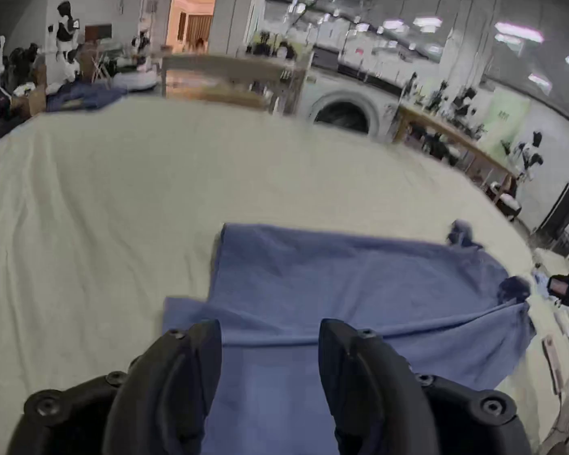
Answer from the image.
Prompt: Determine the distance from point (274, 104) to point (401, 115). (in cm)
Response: About 83.1 centimetres.

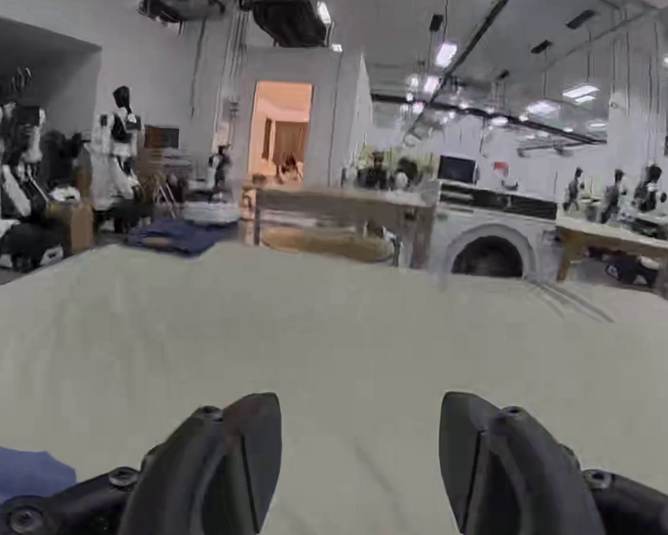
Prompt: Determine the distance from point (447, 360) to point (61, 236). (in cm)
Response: About 287.3 centimetres.

